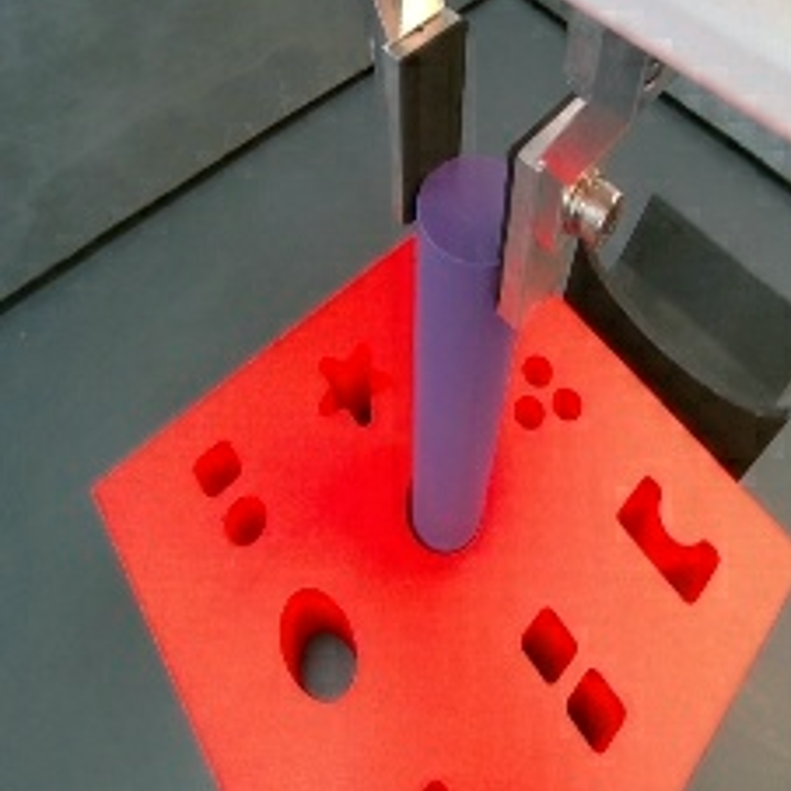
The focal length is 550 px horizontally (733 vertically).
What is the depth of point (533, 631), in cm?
24.7
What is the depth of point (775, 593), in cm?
23.8
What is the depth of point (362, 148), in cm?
42.4
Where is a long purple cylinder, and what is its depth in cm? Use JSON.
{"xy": [463, 348], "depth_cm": 15.6}
